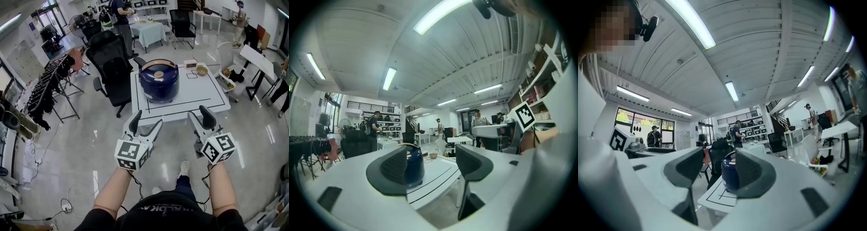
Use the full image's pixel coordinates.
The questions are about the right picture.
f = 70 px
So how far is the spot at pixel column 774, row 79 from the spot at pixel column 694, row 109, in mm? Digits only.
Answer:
3856
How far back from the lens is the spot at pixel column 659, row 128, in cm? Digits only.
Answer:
332.3
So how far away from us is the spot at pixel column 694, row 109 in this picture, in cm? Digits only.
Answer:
350.6
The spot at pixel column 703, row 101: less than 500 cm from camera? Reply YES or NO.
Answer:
YES.
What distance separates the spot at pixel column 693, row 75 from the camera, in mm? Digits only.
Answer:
1704
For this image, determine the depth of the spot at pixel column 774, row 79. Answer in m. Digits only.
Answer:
1.982
